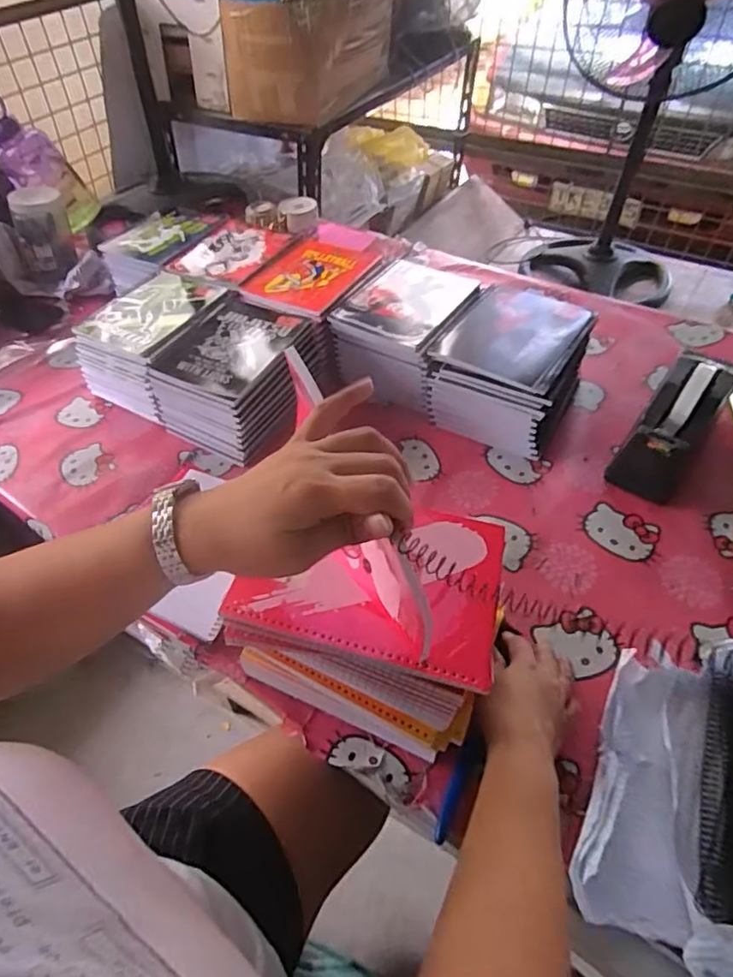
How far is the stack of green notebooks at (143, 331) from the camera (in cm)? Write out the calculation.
Opposite edges: (173, 273), (111, 404)
Real span: about 23.1 cm
Span in the image = sqrt((173 - 111)^2 + (404 - 273)^2) = 145 px
Focal length: about 570 px
Depth = focal length * real span / span in the image = 570 * 23.1 / 145 = 90.8 cm
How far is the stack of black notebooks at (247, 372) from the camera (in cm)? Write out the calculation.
Opposite edges: (171, 435), (308, 319)
Real span: about 26.1 cm
Span in the image = sqrt((308 - 171)^2 + (435 - 319)^2) = 180 px
Depth = focal length * real span / span in the image = 570 * 26.1 / 180 = 82.7 cm
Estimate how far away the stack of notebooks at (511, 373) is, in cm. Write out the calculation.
Opposite edges: (533, 289), (475, 442)
Real span: about 23.3 cm
Span in the image = sqrt((533 - 475)^2 + (442 - 289)^2) = 164 px
Depth = focal length * real span / span in the image = 570 * 23.3 / 164 = 81.0 cm
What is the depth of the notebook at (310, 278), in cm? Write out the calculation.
Opposite edges: (239, 288), (383, 243)
Real span: about 24.3 cm
Span in the image = sqrt((383 - 239)^2 + (288 - 243)^2) = 151 px
Depth = focal length * real span / span in the image = 570 * 24.3 / 151 = 91.7 cm
